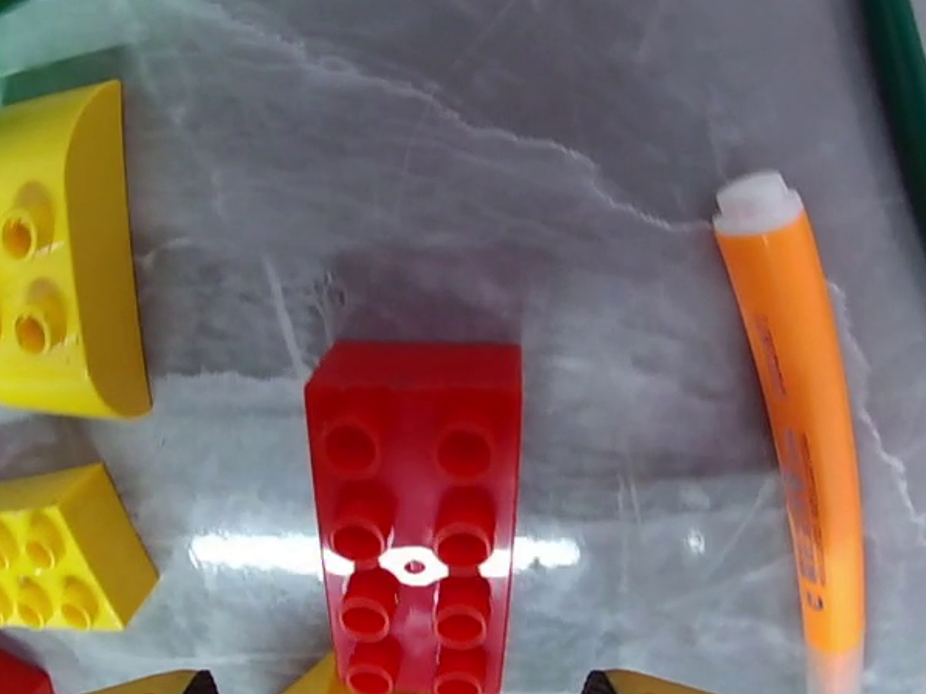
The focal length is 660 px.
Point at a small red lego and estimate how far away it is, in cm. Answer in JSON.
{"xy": [412, 423], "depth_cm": 9.2}
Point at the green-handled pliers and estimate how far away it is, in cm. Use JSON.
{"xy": [920, 138], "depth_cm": 7.2}
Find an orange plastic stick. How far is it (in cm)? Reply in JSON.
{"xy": [765, 237], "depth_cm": 8.0}
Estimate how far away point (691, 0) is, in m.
0.08
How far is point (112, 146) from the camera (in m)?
0.10
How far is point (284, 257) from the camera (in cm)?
10.8
